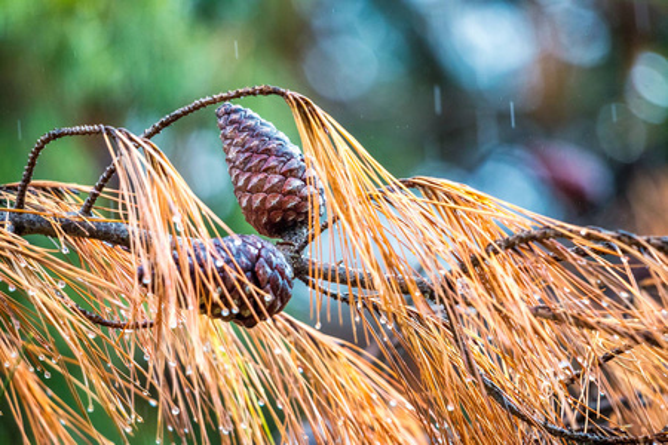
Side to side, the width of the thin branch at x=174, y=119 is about 0.4 centimeters.
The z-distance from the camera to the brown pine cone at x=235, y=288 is 44.0 centimeters.
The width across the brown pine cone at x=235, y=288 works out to 4.1 centimeters.
